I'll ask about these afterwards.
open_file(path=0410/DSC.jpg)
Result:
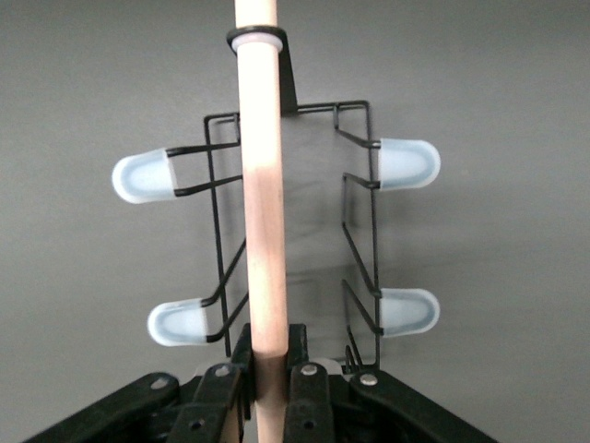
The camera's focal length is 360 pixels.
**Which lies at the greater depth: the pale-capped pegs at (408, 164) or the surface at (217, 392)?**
the pale-capped pegs at (408, 164)

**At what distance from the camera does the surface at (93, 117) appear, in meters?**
0.301 m

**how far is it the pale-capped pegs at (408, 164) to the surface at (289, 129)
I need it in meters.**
0.181 m

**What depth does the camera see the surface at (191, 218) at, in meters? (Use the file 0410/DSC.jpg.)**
0.314 m

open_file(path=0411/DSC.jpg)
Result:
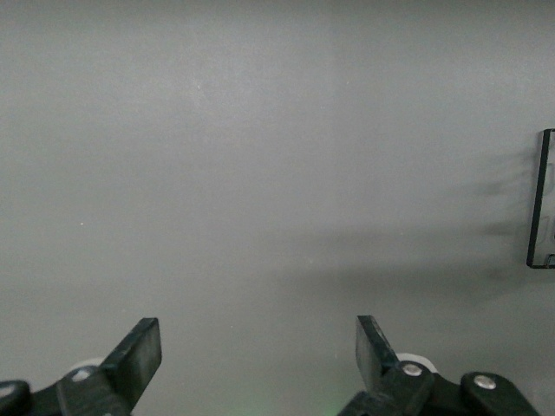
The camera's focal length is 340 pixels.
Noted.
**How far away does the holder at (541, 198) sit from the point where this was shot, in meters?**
0.539 m

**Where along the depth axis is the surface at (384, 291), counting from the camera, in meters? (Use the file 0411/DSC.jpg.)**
0.575 m

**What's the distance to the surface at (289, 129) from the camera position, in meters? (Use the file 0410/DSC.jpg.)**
0.296 m

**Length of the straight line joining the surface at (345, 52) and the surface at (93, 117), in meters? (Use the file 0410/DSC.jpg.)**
0.217 m

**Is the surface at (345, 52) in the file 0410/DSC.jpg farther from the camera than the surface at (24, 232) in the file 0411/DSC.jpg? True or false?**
false

